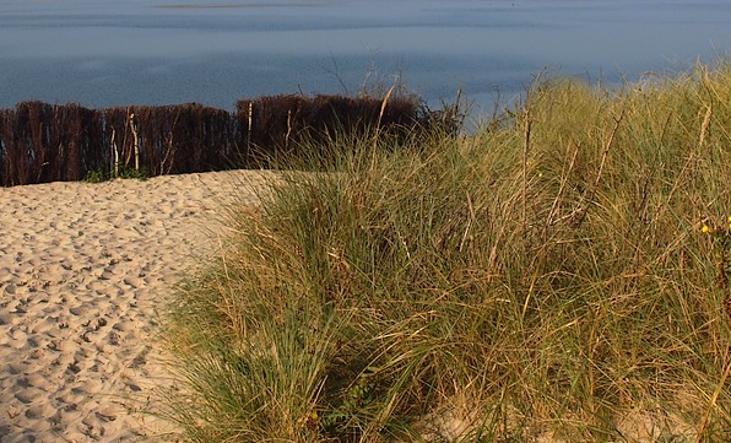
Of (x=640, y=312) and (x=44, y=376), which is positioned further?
(x=44, y=376)

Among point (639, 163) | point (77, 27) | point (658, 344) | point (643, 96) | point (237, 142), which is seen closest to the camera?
point (658, 344)

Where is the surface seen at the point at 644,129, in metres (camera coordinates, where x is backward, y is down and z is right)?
(-5.78, -0.50, 1.50)

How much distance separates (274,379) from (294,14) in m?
35.0

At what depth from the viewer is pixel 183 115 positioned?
11.9 metres

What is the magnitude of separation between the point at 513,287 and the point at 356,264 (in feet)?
2.97

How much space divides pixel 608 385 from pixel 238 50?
22051 millimetres

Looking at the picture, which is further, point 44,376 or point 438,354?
point 44,376

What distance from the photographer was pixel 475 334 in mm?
4696

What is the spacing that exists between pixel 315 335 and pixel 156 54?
20694 mm

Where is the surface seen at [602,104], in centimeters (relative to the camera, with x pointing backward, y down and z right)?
(-695, -76, 154)

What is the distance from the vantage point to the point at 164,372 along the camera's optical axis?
597 cm

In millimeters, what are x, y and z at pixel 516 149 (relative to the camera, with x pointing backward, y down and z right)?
(-6224, -426, 880)

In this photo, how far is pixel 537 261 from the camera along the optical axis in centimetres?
486

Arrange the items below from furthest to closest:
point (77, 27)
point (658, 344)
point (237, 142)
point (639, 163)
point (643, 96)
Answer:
point (77, 27) > point (237, 142) > point (643, 96) > point (639, 163) > point (658, 344)

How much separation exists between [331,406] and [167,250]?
13.4 feet

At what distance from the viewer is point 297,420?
14.7ft

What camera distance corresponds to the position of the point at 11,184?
37.5 feet

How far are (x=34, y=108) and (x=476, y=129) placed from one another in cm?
561

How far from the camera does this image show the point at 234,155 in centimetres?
1236

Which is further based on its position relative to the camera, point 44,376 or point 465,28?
point 465,28

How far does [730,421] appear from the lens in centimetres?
376

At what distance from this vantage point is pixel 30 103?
1143 cm
